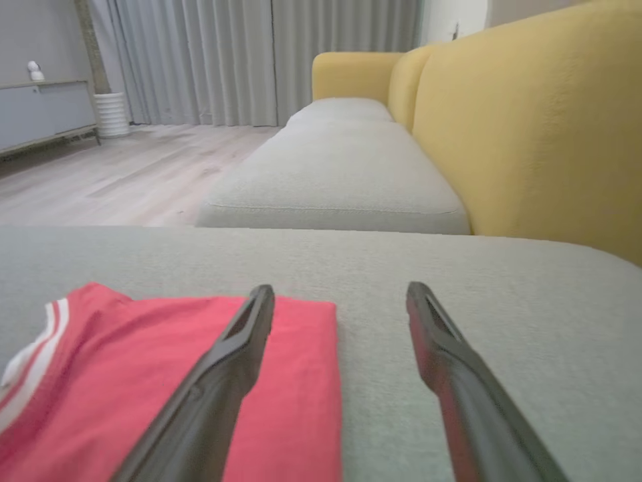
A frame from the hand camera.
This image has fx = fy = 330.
> How far away from the viewer does the garment seen at x=107, y=374 sit? (Unit: millimeters) No need to be exact. Answer in a sentence.
Relative to the camera, the garment seen at x=107, y=374 sits at a depth of 191 mm.
> Guess how far the spot at x=196, y=175 is from the lens. (Unit: millimeters) No need to be exact. Answer in a sentence.
Seen from the camera, the spot at x=196, y=175 lies at a depth of 2080 mm.
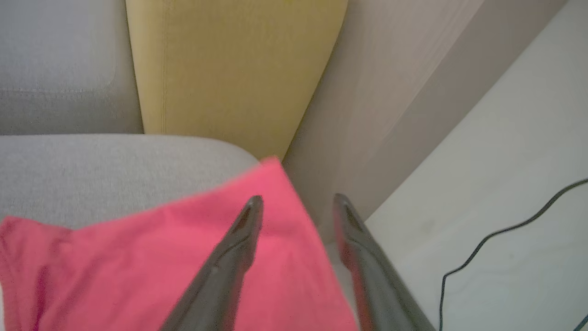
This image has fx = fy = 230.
> How far away from the viewer does the spot at x=445, y=35 sit? (Unit: millimeters) No need to be exact. Answer in a sentence.
Relative to the camera, the spot at x=445, y=35 sits at a depth of 328 mm.
> Guess how far the yellow cushion seen at x=229, y=69 is from the lens. (Unit: millimeters) No need to be exact. Answer in a sentence.
Seen from the camera, the yellow cushion seen at x=229, y=69 lies at a depth of 356 mm.
